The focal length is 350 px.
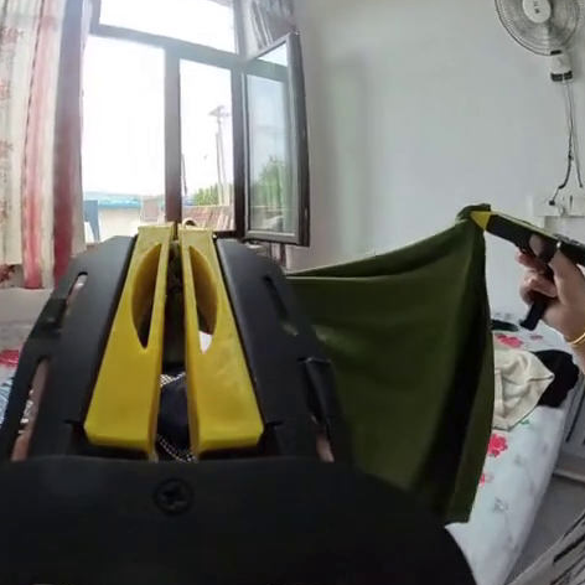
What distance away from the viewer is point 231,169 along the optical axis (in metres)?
2.747

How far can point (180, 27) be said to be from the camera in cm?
201.3

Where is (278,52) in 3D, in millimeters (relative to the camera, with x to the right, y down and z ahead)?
(-7, -1737, 2202)

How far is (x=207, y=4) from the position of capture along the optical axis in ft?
6.910

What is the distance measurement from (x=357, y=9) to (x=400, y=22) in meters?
0.375

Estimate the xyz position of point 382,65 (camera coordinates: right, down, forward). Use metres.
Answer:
(0.724, -1.504, 2.112)

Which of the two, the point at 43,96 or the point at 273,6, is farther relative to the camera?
the point at 273,6

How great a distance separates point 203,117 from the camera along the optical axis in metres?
2.463

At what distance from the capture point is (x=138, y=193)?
2.254 meters

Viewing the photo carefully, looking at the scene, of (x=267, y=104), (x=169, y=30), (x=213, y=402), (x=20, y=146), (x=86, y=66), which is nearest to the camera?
(x=213, y=402)

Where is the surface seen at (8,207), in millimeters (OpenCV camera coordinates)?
(-1500, -414, 1395)

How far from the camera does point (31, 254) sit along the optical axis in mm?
1533

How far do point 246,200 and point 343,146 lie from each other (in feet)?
3.022

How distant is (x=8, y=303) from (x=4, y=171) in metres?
0.761

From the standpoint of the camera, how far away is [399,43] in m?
1.988

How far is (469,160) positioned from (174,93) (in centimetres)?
210.8

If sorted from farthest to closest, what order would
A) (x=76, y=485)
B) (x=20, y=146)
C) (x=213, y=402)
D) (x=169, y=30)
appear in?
(x=169, y=30)
(x=20, y=146)
(x=213, y=402)
(x=76, y=485)

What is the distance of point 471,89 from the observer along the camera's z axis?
184.6cm

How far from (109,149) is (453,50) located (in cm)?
239.2

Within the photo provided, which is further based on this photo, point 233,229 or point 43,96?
point 233,229

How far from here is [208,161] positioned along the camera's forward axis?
2602mm

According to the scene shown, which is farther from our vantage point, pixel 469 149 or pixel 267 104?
pixel 267 104

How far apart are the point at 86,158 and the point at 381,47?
7.233 ft
